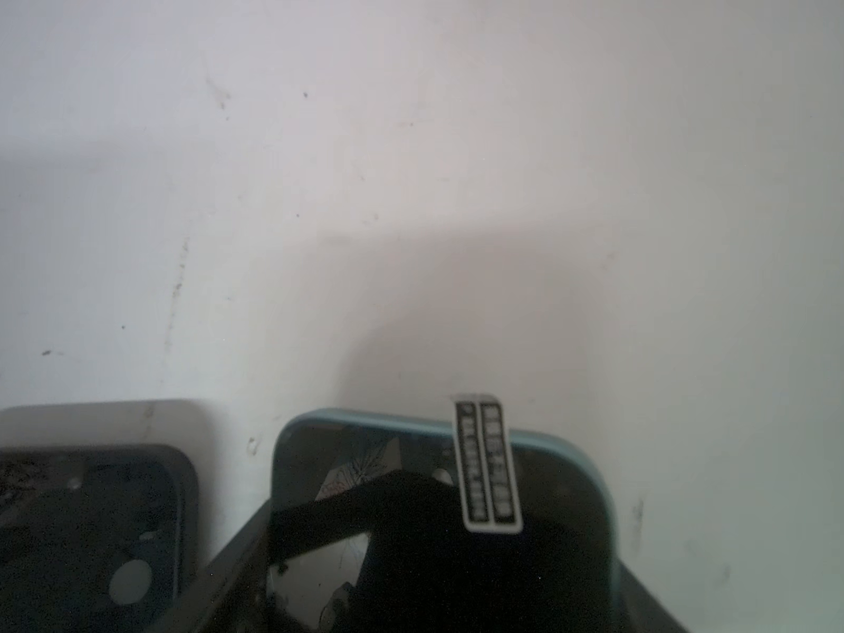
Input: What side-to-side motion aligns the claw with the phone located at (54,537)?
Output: That's 0.090 metres left.
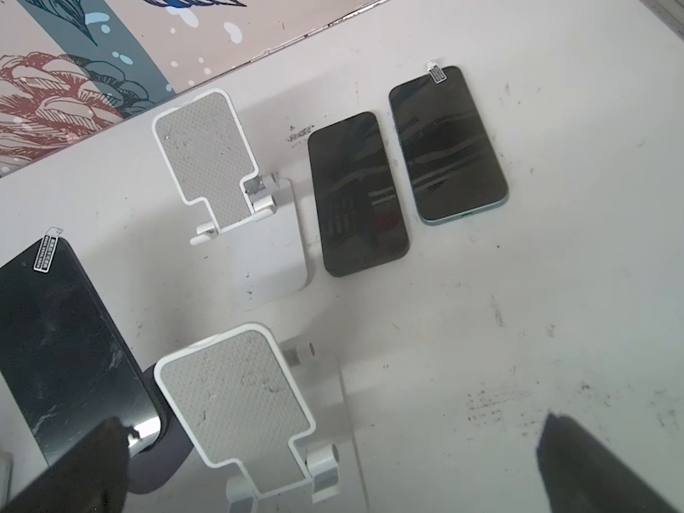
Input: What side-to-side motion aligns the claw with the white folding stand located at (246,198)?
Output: That's 0.067 metres left.
